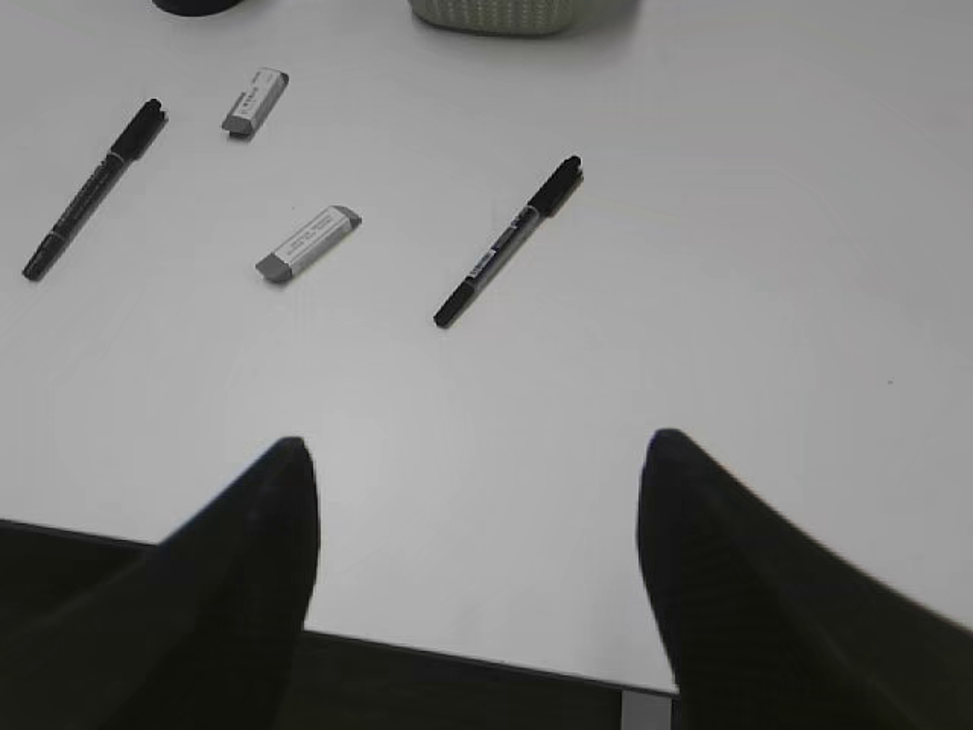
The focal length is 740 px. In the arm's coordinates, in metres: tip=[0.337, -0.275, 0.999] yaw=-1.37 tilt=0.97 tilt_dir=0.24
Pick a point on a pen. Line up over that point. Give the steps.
Pen: pixel (129, 145)
Going straight down, the gripper lands at: (506, 676)
Offset right in the image ≈ -0.215 m
Offset up in the image ≈ 0.297 m
Image right, in the arm's axes = (cos(yaw), sin(yaw)) = (cos(-1.37), sin(-1.37)) = (0.199, -0.980)
Image up, in the arm's axes = (-sin(yaw), cos(yaw)) = (0.980, 0.199)
Move = offset right × image right + offset up × image up = -0.215 × (0.199, -0.980) + 0.297 × (0.980, 0.199) = (0.248, 0.270) m
Target = tip + move = (0.337, -0.275) + (0.248, 0.270) = (0.585, -0.005) m
Distance to move = √(0.248² + 0.270²) = 0.367 m
Already lined up (within 0.02 m)? 0.367 ≥ 0.02, so no
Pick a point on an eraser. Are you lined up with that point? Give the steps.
Eraser: pixel (254, 102)
Going straight down, the gripper lands at: (506, 676)
Offset right in the image ≈ -0.144 m
Offset up in the image ≈ 0.328 m
Image right, in the arm's axes = (cos(yaw), sin(yaw)) = (cos(-1.37), sin(-1.37)) = (0.199, -0.980)
Image up, in the arm's axes = (-sin(yaw), cos(yaw)) = (0.980, 0.199)
Move = offset right × image right + offset up × image up = -0.144 × (0.199, -0.980) + 0.328 × (0.980, 0.199) = (0.293, 0.206) m
Target = tip + move = (0.337, -0.275) + (0.293, 0.206) = (0.630, -0.069) m
Distance to move = √(0.293² + 0.206²) = 0.358 m
Lined up (within 0.02 m)? 0.358 ≥ 0.02, so no
